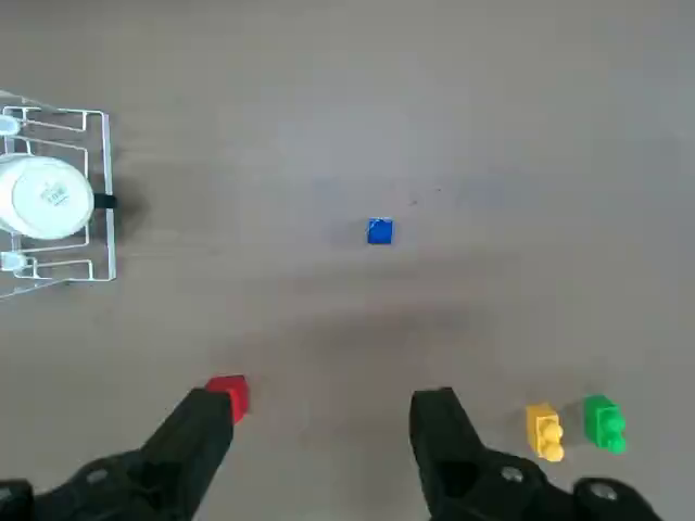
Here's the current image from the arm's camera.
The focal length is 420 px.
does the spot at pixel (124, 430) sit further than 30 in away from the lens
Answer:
Nope.
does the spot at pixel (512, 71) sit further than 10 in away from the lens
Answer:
Yep.
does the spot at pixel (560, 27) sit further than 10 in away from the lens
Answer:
Yep.
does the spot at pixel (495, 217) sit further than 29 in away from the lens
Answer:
Nope.
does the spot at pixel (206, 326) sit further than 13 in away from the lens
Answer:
Yep.
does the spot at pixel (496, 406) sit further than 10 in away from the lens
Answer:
Yep.
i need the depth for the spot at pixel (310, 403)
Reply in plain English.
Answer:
From the lens, the spot at pixel (310, 403) is about 24.2 in away.
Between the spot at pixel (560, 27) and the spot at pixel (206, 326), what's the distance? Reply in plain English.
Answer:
Between the spot at pixel (560, 27) and the spot at pixel (206, 326), the distance is 24.7 in.
